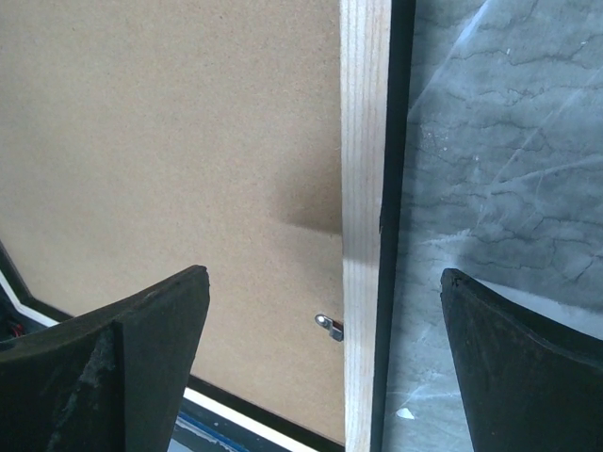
- would 20 centimetres of forward travel leave the gripper short of the backing board at 136,117
Reply YES or NO.
- NO
- distance left right from fingers to the backing board at 136,117?
- left: 9.1 centimetres
